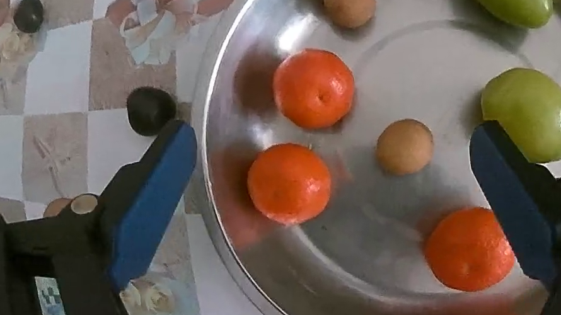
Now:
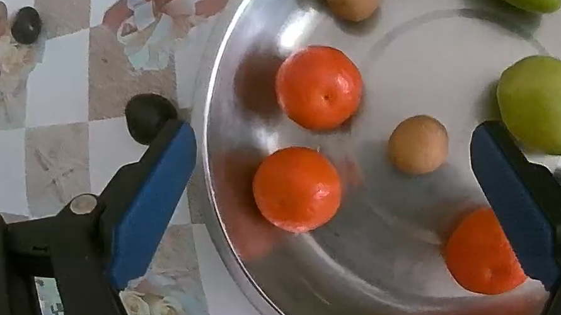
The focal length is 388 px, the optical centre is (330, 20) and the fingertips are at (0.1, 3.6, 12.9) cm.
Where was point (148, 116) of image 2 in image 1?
[148, 109]
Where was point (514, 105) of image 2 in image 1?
[497, 113]
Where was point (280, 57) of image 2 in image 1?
[278, 58]
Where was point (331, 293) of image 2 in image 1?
[316, 284]
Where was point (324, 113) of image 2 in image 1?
[318, 112]
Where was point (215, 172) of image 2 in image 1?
[212, 166]
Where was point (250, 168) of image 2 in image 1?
[245, 162]
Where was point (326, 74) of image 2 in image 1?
[321, 76]
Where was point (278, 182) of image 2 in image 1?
[272, 176]
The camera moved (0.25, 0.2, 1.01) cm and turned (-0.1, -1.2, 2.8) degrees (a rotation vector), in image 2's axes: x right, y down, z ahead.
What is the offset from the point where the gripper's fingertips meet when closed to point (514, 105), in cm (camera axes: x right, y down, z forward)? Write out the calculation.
Match in image 1: (497, 113)
Lens distortion: too large to triangulate
Depth ≈ 14.3 cm
Right of the camera ≈ 7.6 cm
Down from the camera ≈ 3.5 cm
From the fingertips = (right, down, depth) − fingertips = (7.6, 3.5, 14.3) − (0.1, 3.6, 12.9) = (7.5, -0.1, 1.4) cm
Is that point where the fingertips would close? no
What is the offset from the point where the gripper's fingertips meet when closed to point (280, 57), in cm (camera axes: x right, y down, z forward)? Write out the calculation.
Match in image 1: (278, 58)
Lens distortion: small
Without the rotation = (278, 58) rotated by (0.1, 1.2, -2.8) degrees = (288, 60)
Shift in x = 288 − 280 = 8 px, too small to triangulate
Depth ≈ 18.7 cm
Right of the camera = (x − centre x) × depth ÷ focal length = (280 − 330) × 18.7 ÷ 388 = -2.4 cm
Down from the camera = (y − centre y) × depth ÷ focal length = (57 − 20) × 18.7 ÷ 388 = 1.8 cm
From the fingertips = (right, down, depth) − fingertips = (-2.4, 1.8, 18.7) − (0.1, 3.6, 12.9) = (-2.5, -1.8, 5.8) cm
Is that point where the fingertips would close? no
